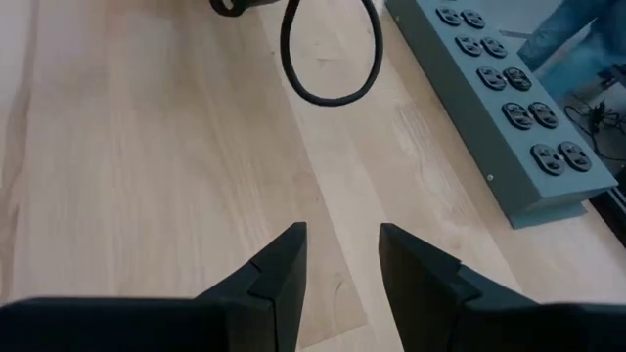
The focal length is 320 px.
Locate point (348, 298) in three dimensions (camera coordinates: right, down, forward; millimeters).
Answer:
(22, 80, 209)

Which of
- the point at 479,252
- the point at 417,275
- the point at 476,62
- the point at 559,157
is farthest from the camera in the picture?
the point at 476,62

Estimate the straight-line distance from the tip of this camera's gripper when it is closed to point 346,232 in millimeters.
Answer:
127

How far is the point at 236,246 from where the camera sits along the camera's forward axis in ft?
0.673

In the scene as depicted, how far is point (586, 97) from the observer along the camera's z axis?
2274mm

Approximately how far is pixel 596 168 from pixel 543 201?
0.082m

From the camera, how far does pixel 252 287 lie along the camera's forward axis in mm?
62

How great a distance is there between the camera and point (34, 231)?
0.176 m

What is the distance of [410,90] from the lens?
344 mm

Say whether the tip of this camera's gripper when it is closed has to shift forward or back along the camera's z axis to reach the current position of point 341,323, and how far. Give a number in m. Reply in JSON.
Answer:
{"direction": "forward", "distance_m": 0.091}

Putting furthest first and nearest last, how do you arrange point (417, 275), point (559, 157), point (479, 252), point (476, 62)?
1. point (476, 62)
2. point (559, 157)
3. point (479, 252)
4. point (417, 275)

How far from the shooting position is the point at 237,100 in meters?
0.267

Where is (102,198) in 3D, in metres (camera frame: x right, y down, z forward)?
(-0.132, 0.012, 0.196)

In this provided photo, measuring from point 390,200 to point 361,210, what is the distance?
30mm

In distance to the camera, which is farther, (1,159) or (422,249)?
(1,159)

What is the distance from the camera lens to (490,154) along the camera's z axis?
0.298 metres

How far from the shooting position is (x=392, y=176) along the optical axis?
0.274 meters

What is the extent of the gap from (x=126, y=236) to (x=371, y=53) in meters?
0.301

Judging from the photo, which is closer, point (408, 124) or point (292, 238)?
point (292, 238)

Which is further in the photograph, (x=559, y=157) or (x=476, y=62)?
(x=476, y=62)

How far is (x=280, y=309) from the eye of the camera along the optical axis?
2.46 inches

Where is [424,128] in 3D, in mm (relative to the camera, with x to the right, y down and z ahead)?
(111, -50, 320)

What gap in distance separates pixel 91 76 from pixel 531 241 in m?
0.390

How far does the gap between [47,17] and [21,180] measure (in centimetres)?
15.1

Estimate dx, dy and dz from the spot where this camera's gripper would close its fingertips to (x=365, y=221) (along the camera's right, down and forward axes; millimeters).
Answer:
(28, 15, 134)

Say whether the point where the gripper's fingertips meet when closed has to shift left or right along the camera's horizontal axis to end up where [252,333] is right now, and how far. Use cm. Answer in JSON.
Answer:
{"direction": "left", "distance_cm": 1.9}

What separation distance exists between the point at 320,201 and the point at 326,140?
2.37 inches
